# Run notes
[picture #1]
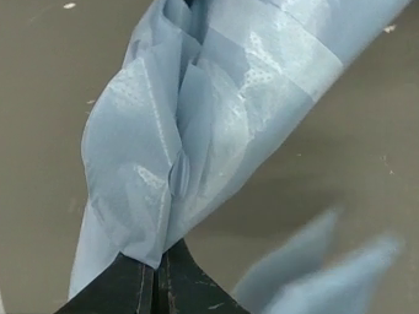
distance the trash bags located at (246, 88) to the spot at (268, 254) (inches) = 8
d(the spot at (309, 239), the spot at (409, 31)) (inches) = 5
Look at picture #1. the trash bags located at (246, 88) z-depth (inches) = 5
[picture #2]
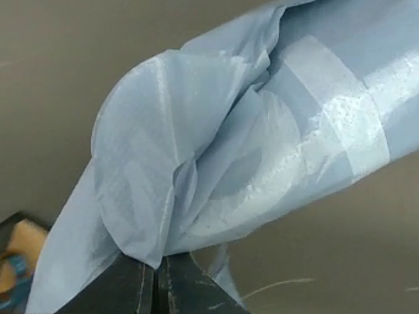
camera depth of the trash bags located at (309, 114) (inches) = 5
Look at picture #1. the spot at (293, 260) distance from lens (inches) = 12
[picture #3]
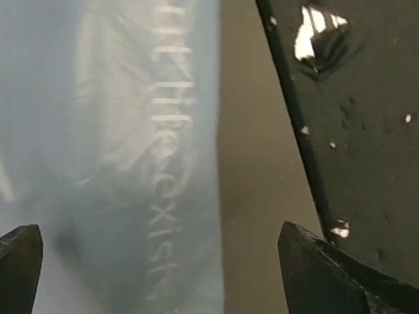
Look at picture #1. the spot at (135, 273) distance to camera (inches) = 4
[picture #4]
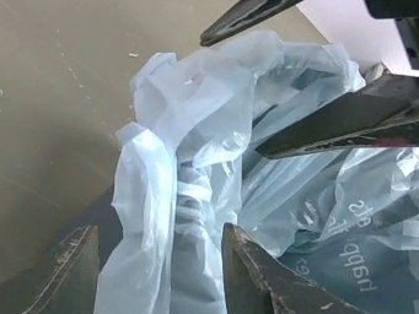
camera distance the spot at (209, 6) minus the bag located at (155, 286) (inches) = 18
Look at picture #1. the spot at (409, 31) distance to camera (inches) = 10
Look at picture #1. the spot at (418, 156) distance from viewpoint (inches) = 10
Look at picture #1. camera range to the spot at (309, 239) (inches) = 11
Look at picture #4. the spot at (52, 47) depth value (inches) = 18
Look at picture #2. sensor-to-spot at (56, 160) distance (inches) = 13
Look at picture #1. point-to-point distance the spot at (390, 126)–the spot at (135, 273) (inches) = 8
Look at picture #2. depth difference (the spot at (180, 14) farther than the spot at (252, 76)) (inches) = 6
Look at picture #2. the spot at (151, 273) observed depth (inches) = 4
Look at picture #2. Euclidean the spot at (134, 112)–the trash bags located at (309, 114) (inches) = 2
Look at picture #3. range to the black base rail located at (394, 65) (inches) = 6
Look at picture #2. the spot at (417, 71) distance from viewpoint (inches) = 6
